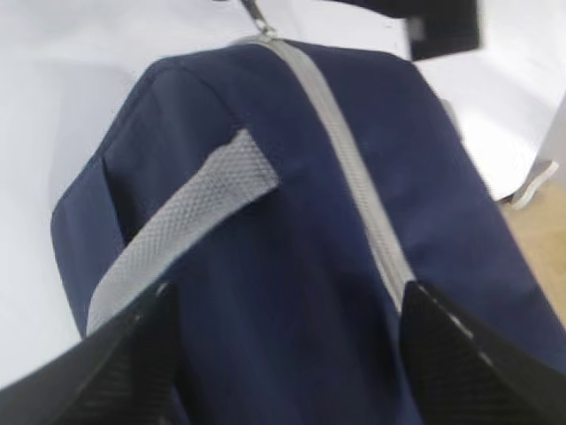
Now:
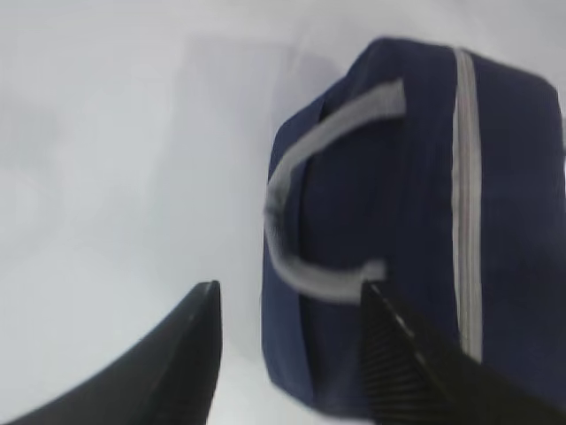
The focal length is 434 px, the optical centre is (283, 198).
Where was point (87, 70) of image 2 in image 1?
out of view
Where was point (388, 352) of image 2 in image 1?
on the gripper
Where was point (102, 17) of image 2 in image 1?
out of view
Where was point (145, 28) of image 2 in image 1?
out of view
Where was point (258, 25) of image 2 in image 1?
[32, 53]
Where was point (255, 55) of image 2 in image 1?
[39, 95]
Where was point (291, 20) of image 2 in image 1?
[78, 39]
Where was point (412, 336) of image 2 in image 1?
on the gripper
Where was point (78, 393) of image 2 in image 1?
on the gripper
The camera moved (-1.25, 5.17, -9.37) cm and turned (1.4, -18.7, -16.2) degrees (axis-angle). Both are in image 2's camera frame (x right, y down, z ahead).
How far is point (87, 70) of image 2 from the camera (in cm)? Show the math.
Same point in image 1: out of view, so can't triangulate
Depth by eye ≈ 47.0 cm
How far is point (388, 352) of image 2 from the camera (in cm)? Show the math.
Same point in image 1: it moves with the camera, so can't triangulate
Depth by eye ≈ 9.3 cm
